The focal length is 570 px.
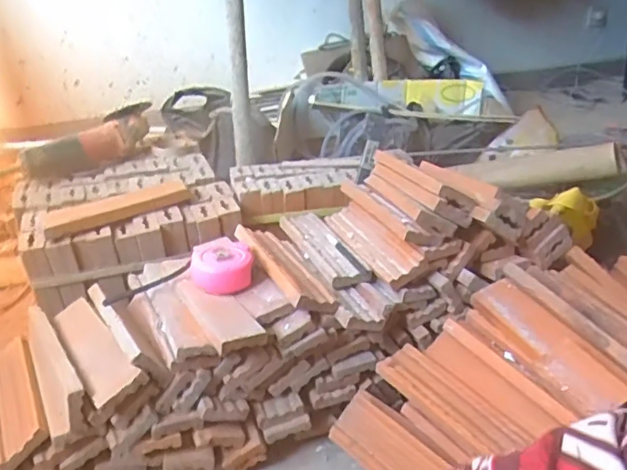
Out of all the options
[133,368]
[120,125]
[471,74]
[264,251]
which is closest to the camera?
[133,368]

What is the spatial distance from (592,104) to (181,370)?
2.020m

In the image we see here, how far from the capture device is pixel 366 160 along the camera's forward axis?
100.4cm

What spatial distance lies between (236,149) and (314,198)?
499 mm

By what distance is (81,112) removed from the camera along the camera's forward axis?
71.13 inches

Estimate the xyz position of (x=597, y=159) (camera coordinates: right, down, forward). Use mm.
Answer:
(554, -147, 1110)

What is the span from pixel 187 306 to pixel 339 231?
30.0 centimetres

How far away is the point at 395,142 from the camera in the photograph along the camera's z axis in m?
1.335

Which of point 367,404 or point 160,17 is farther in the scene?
point 160,17

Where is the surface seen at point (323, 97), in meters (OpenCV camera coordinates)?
(0.026, -0.344, 1.422)

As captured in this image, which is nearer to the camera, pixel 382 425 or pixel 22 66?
pixel 382 425

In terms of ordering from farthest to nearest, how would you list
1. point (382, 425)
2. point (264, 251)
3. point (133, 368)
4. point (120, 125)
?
point (120, 125) > point (264, 251) > point (382, 425) > point (133, 368)

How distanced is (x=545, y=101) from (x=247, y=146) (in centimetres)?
128.0

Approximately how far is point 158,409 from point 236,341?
5.27 inches

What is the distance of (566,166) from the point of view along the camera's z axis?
112.6 cm

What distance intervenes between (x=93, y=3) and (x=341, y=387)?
4.975 feet

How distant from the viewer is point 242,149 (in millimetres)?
1430

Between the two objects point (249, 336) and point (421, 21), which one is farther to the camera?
point (421, 21)

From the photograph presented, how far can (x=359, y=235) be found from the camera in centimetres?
89.3

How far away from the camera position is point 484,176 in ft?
3.992

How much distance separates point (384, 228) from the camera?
0.870m

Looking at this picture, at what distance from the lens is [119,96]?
5.942ft

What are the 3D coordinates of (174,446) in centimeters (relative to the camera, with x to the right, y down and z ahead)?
(-17.2, 26.1, 70.4)
